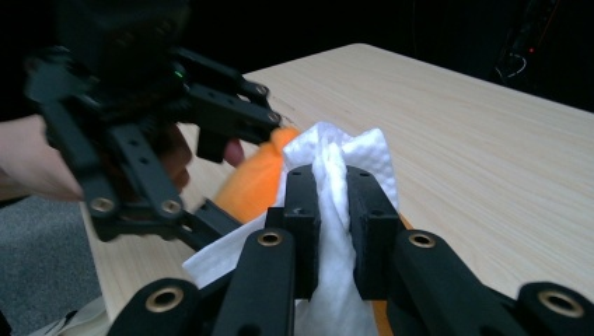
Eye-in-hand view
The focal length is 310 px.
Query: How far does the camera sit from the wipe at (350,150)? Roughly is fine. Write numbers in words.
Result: Twelve centimetres
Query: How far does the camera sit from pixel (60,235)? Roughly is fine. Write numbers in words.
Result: One hundred seventeen centimetres
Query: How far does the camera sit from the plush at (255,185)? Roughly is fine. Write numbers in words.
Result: Thirteen centimetres
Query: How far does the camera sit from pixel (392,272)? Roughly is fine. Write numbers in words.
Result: Seven centimetres
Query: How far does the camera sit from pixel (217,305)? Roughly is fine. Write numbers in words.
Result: Six centimetres
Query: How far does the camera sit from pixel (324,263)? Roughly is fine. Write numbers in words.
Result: Eight centimetres
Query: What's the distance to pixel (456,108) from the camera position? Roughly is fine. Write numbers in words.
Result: Forty-four centimetres
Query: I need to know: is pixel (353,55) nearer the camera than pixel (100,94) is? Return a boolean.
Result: False
